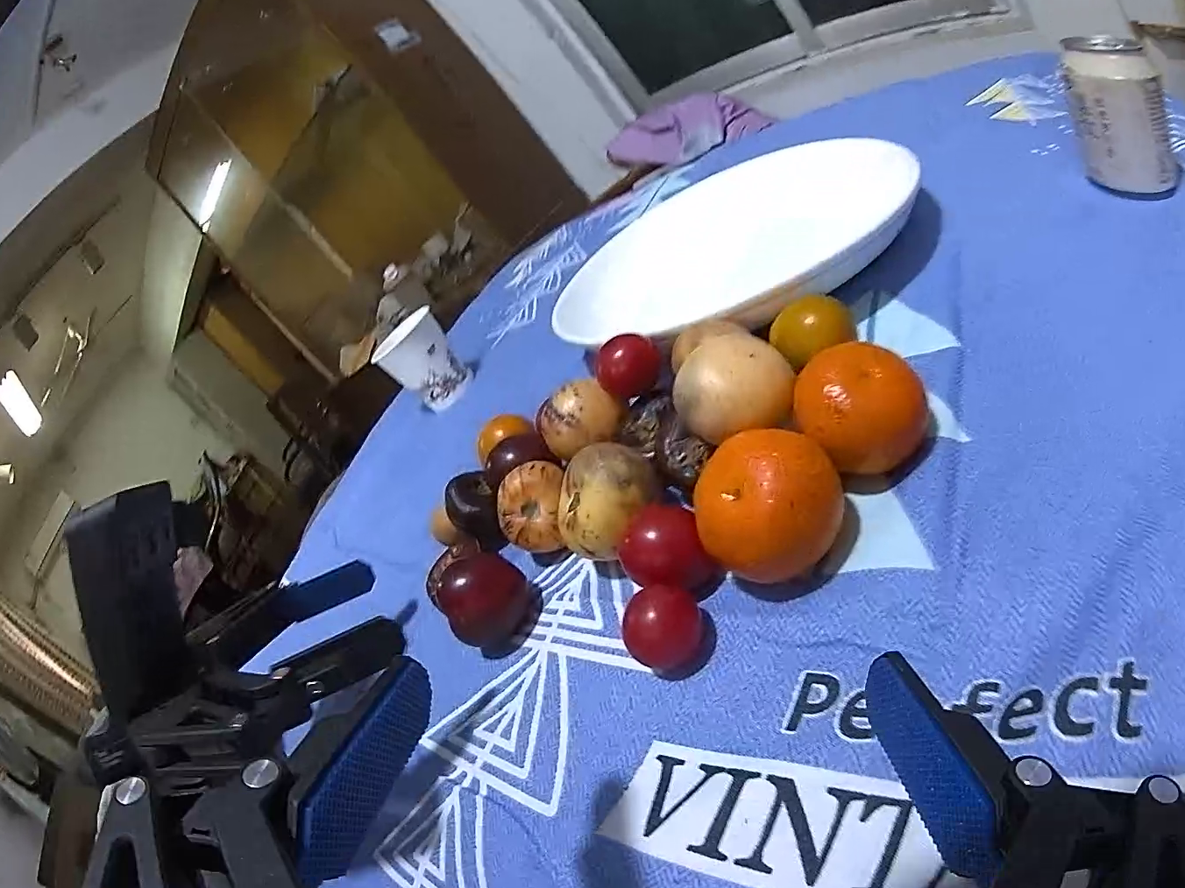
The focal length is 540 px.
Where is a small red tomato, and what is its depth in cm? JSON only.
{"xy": [629, 362], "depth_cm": 23.0}
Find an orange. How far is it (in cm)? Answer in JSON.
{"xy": [770, 500], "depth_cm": 14.6}
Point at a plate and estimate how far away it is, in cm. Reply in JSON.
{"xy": [785, 223], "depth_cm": 32.3}
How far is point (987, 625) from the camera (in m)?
0.122
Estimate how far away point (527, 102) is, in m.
1.210
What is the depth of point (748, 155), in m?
0.472
